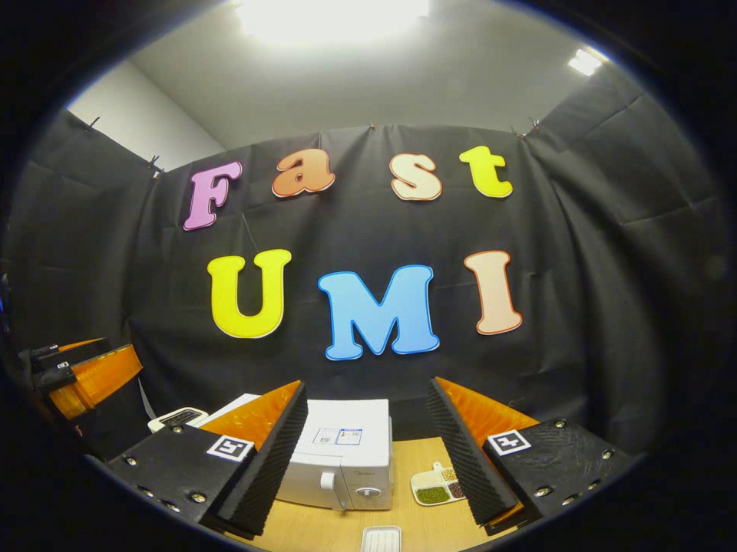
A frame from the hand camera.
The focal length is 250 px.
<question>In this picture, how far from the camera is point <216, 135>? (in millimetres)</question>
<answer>I'd estimate 1716mm.</answer>
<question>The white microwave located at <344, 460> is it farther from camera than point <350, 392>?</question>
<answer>nope</answer>
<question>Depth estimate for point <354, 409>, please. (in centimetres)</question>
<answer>Close to 53.6cm.</answer>
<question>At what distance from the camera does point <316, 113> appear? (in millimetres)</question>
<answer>Around 1705mm.</answer>
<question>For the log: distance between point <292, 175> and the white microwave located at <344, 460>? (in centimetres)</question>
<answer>approx 96.8cm</answer>
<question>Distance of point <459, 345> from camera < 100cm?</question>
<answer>yep</answer>
